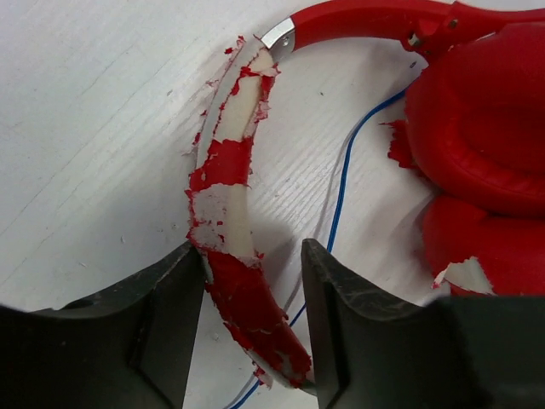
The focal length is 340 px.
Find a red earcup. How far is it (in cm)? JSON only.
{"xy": [475, 104], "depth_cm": 12.2}
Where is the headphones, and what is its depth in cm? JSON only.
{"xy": [472, 128], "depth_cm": 13.2}
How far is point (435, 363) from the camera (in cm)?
3.9
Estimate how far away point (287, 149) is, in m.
0.15
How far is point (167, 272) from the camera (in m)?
0.10
